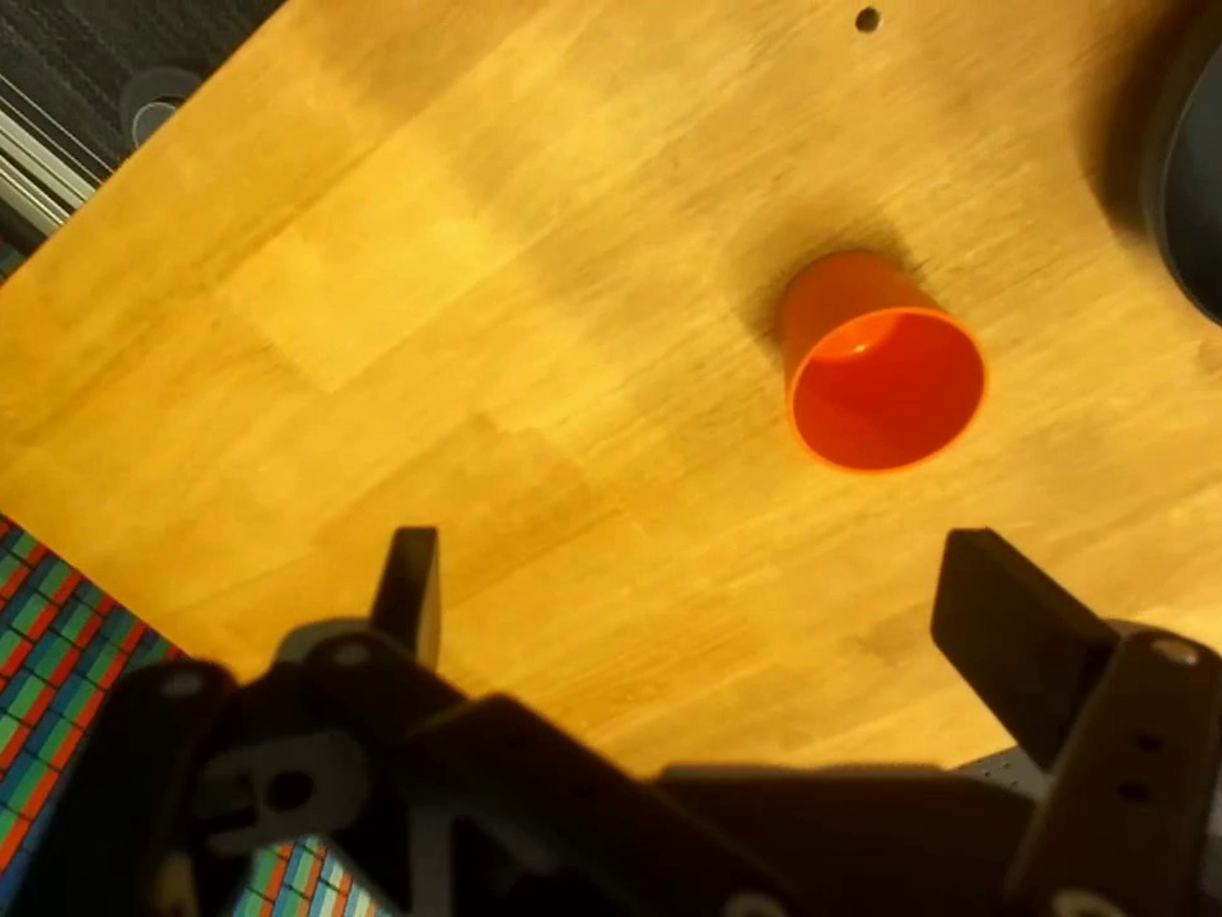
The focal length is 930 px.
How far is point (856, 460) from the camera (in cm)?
39.6
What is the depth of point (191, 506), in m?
0.541
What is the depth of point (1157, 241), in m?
0.352
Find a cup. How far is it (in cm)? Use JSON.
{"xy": [881, 354], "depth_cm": 43.7}
